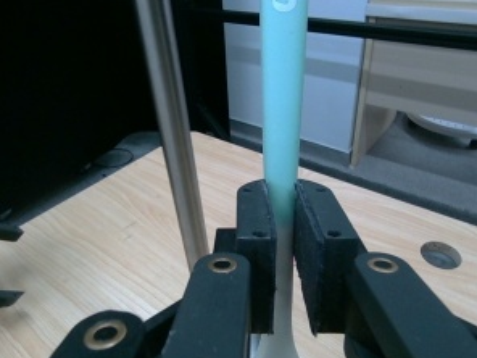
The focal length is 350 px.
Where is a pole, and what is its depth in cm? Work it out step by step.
Pixel: (170, 123)
Edges: (160, 133), (189, 128)
Span in the image = sqrt((189 - 160)^2 + (133 - 128)^2) = 29 px
Physical span: about 1.7 cm
Distance = focal length * physical span / span in the image = 350 * 1.7 / 29 = 20.5 cm
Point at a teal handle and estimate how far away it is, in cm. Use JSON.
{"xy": [282, 99], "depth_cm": 8.6}
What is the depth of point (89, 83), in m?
1.548
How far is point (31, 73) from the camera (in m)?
1.329
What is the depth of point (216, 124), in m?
1.727
